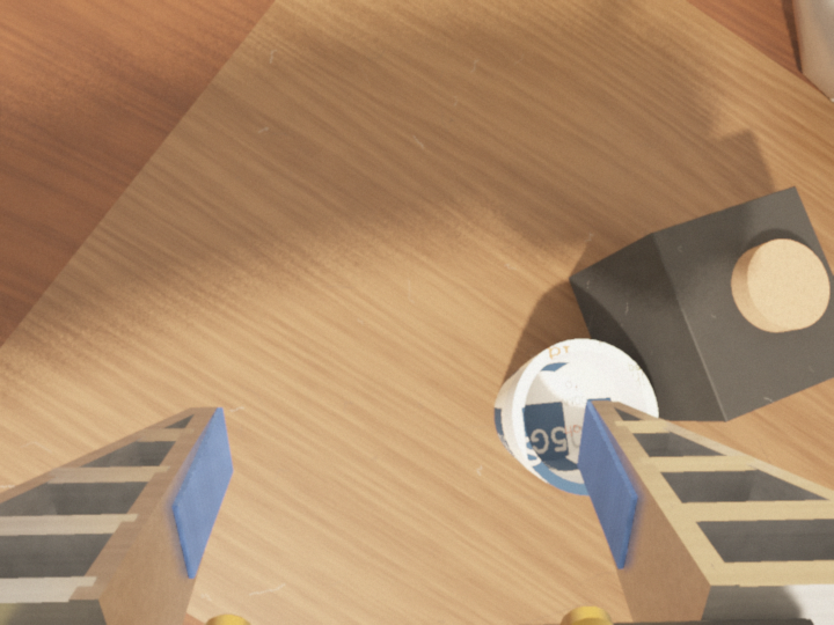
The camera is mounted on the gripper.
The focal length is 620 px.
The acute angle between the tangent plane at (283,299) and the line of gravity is 90 deg.
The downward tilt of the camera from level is 77 deg.
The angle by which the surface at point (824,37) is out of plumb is 1 deg.
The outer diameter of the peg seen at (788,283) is 2.9 cm.
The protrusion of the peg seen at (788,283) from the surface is 0.8 cm.
